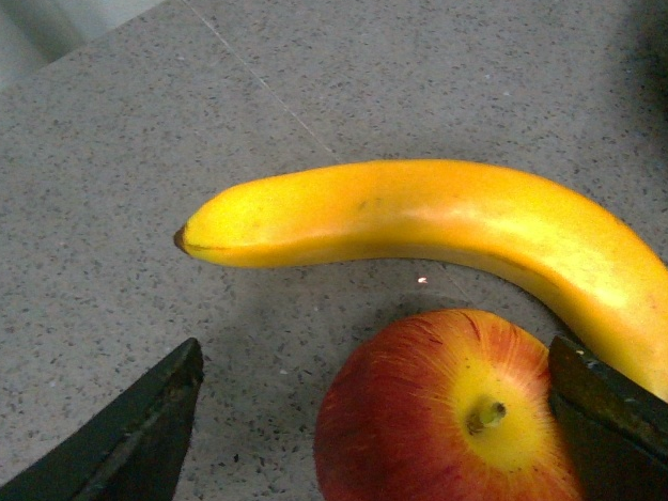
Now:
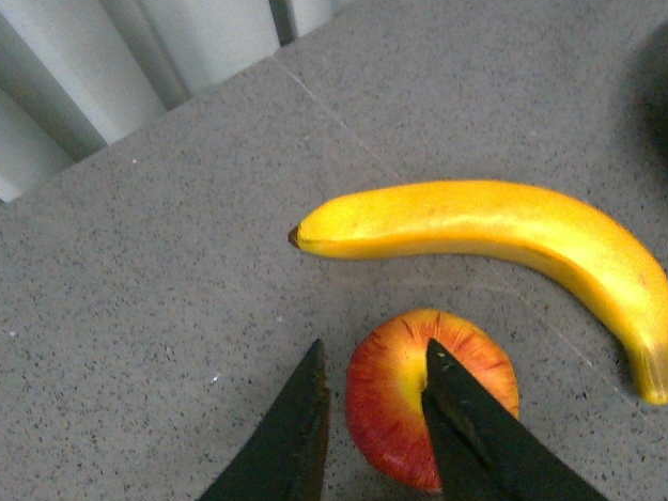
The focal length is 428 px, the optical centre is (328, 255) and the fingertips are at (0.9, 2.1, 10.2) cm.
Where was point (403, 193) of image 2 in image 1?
[323, 181]
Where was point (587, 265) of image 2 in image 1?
[576, 280]
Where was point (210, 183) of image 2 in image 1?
[87, 163]
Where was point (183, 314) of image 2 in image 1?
[38, 345]
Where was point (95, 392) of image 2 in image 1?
out of view
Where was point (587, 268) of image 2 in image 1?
[576, 284]
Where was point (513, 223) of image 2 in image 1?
[475, 221]
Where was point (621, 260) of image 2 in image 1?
[622, 274]
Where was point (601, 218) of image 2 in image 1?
[593, 213]
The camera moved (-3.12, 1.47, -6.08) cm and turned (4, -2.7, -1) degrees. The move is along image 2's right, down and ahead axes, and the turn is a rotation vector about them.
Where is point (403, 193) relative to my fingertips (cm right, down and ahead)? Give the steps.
Match in image 1: (323, 181)
Lens distortion: small
Corrected for the turn = (323, 181) rotated by (-4, 2.7, 1) degrees = (344, 212)
Parallax in x = 344 - 403 = -59 px
Pixels from centre = 344 - 328 = 16 px
Depth = (focal length × move right - pixels from centre × move ahead) / parallax = (428 × (-3.12) - 16 × (-6.08)) / (-59) = (-1335.36 - (-97.28)) / (-59) = -1238.08 / (-59) = 21.0 cm
Right of the camera = (x - centre x) × depth / focal length = (403 - 328) × 21.0 / 428 = 3.7 cm
Down from the camera = (y - centre y) × depth / focal length = (193 - 255) × 21.0 / 428 = -3.0 cm
Offset = (right, down, depth) - fingertips = (3.7, -3.0, 21.0) - (0.9, 2.1, 10.2) = (2.8, -5.1, 10.8) cm
Between the fingers? no
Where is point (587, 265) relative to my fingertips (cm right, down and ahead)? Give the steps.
Match in image 1: (576, 280)
Lens distortion: small
Corrected for the turn = (576, 280) rotated by (-4, 2.7, 1) degrees = (605, 316)
Parallax in y = 316 - 265 = 51 px
Pixels from centre = 316 - 255 = 61 px
Depth = (focal length × move down - pixels from centre × move ahead) / parallax = (428 × 1.47 - 61 × (-6.08)) / 51 = (629.16 - (-370.88)) / 51 = 1000.04 / 51 = 19.6 cm
Right of the camera = (x - centre x) × depth / focal length = (587 - 328) × 19.6 / 428 = 11.9 cm
Down from the camera = (y - centre y) × depth / focal length = (265 - 255) × 19.6 / 428 = 0.5 cm
Offset = (right, down, depth) - fingertips = (11.9, 0.5, 19.6) - (0.9, 2.1, 10.2) = (11.0, -1.6, 9.4) cm
Between the fingers? no
